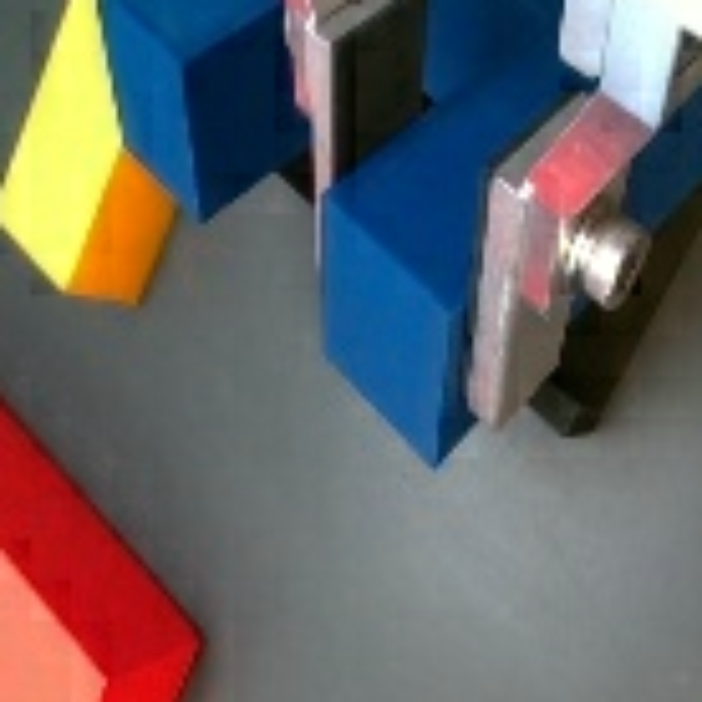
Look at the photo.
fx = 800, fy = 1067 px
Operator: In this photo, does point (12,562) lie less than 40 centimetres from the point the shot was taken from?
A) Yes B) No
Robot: A
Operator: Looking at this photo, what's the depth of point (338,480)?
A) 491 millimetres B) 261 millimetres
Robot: B
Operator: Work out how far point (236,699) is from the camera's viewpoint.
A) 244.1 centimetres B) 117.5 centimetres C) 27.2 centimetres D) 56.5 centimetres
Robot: C
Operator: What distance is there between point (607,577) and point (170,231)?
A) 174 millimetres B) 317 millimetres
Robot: A
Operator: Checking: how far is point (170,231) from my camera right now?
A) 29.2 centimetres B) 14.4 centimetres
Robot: A
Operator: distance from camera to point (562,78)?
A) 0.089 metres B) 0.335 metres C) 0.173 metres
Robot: C
